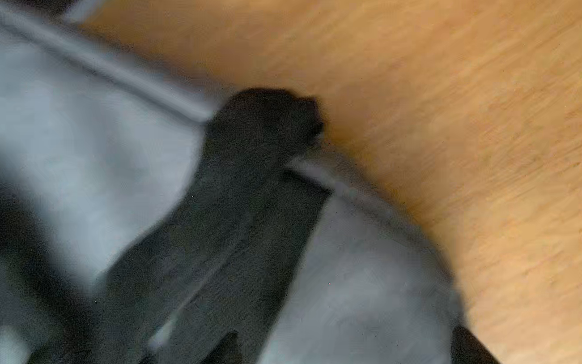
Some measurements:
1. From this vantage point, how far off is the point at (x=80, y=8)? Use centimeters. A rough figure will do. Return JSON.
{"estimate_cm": 23}
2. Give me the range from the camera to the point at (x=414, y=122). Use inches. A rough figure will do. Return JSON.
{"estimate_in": 6}
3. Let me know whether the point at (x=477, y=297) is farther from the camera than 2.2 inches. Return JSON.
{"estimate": true}
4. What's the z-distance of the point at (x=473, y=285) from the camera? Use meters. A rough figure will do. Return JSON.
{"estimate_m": 0.13}
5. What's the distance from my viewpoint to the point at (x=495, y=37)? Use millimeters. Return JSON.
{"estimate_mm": 131}
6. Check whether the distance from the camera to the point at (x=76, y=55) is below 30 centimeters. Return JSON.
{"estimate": true}
